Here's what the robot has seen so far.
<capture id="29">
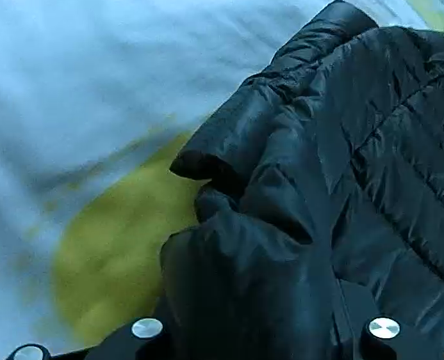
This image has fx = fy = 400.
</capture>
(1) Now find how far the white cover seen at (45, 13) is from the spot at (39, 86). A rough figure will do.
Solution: 48 millimetres
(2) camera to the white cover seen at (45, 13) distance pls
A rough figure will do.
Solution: 178 millimetres
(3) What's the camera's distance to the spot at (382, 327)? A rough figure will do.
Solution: 74 millimetres
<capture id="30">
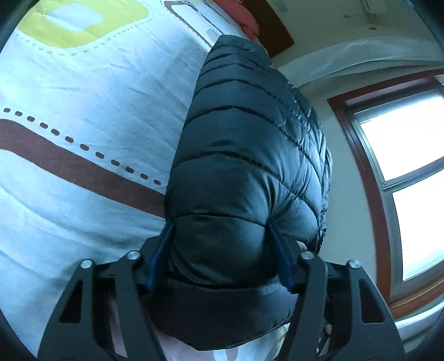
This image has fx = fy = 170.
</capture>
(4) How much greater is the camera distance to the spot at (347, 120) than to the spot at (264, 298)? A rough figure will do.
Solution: 630 millimetres
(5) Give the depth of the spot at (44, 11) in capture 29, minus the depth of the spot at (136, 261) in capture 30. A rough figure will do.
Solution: 109 millimetres
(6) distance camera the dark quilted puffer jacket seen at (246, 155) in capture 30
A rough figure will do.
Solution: 109 millimetres
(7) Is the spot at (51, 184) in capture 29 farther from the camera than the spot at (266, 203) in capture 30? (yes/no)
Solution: Yes
